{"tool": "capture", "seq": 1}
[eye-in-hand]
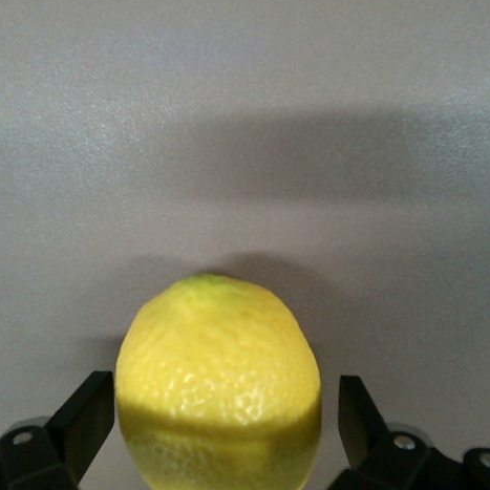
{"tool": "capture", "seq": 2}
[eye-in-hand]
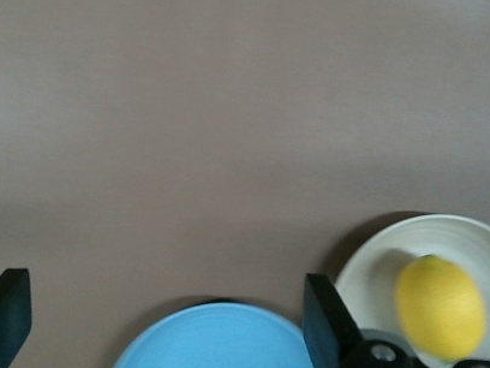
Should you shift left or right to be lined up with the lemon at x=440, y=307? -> Right
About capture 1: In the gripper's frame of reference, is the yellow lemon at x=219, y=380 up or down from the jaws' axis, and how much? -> Up by 32 millimeters
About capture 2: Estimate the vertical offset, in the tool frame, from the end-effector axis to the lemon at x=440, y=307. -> Down by 96 millimeters
